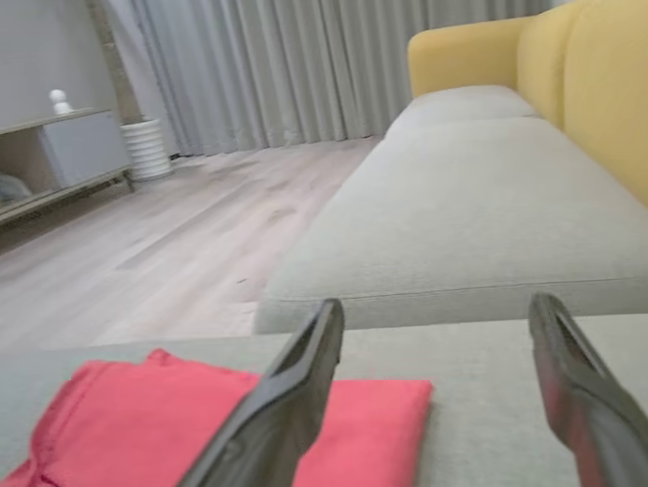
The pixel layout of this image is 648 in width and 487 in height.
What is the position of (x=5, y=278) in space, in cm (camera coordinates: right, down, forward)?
(-118.7, 14.0, 201.9)

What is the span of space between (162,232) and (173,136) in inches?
85.93

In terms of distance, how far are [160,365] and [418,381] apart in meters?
0.163

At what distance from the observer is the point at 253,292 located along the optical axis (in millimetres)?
1422

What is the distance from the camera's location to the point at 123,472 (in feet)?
0.766

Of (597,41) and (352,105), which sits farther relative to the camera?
(352,105)

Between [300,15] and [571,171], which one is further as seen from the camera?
[300,15]

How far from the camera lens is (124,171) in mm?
3144

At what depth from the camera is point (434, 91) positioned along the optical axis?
265.6 centimetres

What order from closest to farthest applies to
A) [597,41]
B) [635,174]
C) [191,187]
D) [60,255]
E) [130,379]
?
[130,379] → [635,174] → [597,41] → [60,255] → [191,187]

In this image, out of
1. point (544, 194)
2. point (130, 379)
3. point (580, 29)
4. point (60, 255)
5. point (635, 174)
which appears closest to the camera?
point (130, 379)

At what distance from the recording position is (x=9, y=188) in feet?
8.418

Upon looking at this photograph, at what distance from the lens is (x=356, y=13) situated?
342.3 centimetres

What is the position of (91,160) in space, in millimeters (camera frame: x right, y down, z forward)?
(-1225, -438, 2840)

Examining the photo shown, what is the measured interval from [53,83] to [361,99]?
1.910 m

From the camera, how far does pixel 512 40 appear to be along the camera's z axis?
2.383 meters

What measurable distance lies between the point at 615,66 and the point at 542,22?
1.072 meters

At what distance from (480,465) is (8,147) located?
296.4cm

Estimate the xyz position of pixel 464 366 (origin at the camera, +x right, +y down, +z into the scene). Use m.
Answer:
(0.097, 0.086, 0.306)

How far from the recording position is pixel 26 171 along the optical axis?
2.681 m

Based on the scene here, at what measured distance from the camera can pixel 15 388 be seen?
43.5cm

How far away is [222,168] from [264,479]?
11.313ft

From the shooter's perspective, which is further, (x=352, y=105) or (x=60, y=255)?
(x=352, y=105)
